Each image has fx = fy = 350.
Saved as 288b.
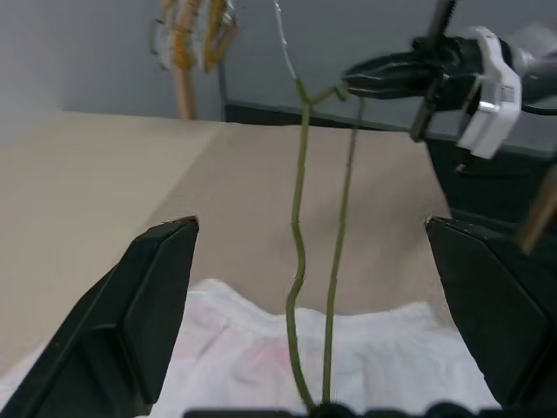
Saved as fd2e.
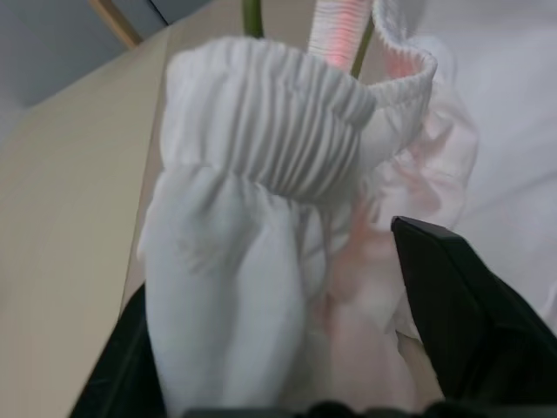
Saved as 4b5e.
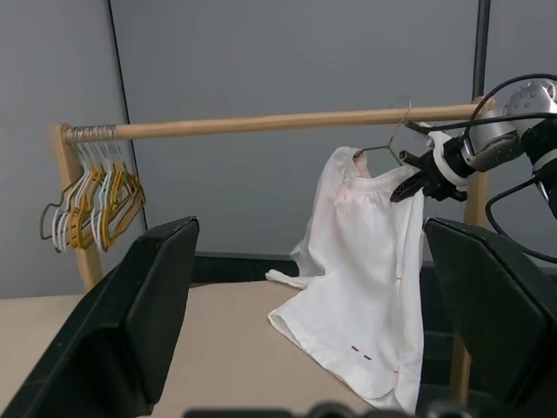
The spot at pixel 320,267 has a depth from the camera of 623 mm.
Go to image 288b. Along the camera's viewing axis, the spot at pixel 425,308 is 301 mm out.
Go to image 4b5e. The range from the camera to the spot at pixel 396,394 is 378 mm.
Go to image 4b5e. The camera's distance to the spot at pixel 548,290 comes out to 62 mm.
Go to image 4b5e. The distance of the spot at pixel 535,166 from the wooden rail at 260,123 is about 440 mm.
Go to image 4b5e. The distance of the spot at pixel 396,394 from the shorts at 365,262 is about 220 mm.
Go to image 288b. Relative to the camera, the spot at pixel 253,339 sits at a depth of 278 mm.
